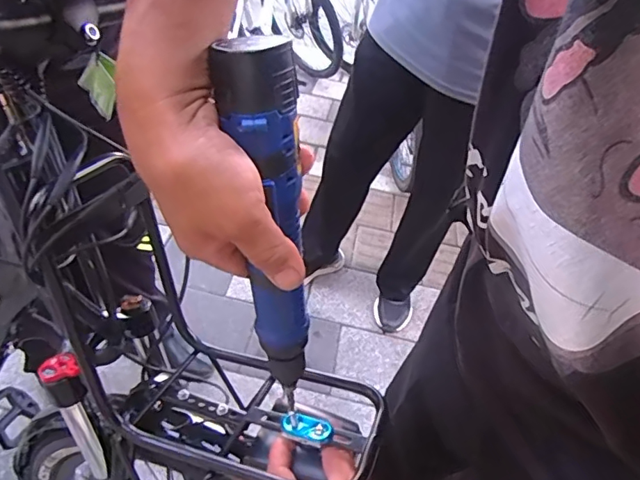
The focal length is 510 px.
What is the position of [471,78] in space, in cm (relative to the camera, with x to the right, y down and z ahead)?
(29.0, -30.9, 98.6)

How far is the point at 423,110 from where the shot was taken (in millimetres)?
1249

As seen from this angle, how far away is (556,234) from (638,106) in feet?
0.203

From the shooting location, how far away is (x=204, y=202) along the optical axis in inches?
11.05

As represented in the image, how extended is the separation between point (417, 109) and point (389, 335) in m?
0.654

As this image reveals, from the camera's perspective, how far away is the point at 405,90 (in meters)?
1.204

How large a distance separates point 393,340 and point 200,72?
4.241 feet

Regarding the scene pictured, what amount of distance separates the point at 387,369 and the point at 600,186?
4.047ft

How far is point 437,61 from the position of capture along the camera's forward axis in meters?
1.004

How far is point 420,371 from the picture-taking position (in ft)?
2.272

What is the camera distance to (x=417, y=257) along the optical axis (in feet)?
4.603

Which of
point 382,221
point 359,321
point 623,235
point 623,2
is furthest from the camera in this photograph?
point 382,221

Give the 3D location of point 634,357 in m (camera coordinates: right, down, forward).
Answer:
(0.164, 0.062, 0.271)

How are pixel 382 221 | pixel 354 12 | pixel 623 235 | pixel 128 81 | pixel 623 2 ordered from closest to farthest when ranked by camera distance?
pixel 623 2
pixel 623 235
pixel 128 81
pixel 382 221
pixel 354 12

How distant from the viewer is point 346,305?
62.36 inches

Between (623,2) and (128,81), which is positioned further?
(128,81)

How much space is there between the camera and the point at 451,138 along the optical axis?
50.07 inches

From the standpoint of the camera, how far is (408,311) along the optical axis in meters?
1.532

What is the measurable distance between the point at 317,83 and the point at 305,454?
7.621 ft

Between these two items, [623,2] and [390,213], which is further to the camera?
[390,213]

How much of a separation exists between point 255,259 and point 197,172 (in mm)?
67

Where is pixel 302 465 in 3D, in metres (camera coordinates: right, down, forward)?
(-0.017, 0.208, 0.469)
